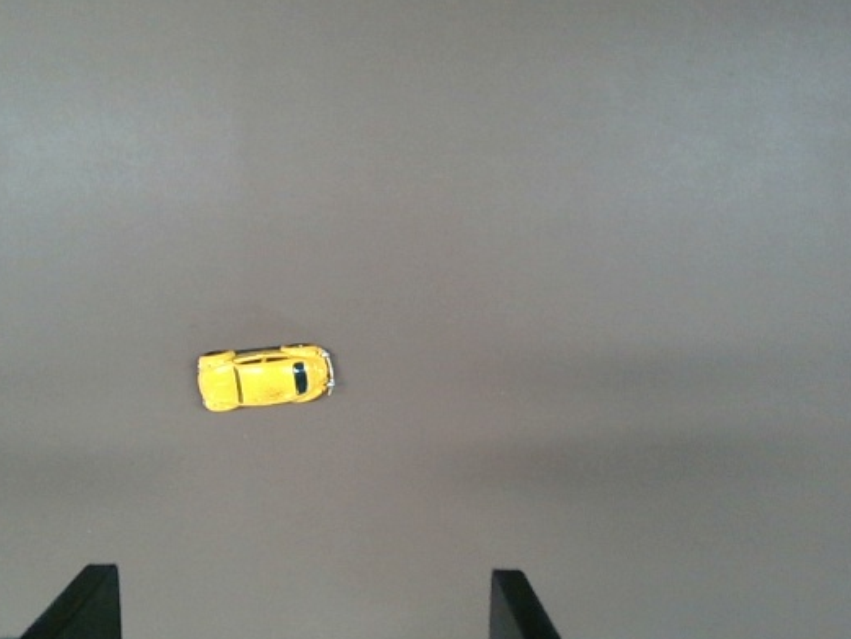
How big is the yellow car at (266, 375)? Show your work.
True span ≈ 10.9 cm
Endpoints: (198, 383), (333, 368)
Apparent span = sqrt((333 - 198)^2 + (383 - 368)^2) = 136 px
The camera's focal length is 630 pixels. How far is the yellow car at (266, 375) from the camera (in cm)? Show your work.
Depth = focal length * true span / apparent span = 630 * 10.9 / 136 = 50.5 cm
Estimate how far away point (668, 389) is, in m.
0.523
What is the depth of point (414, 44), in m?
0.477
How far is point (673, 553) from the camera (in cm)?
54.9
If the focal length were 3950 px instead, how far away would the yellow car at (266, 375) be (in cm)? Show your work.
Depth = focal length * true span / apparent span = 3950 * 10.9 / 136 = 316.6 cm
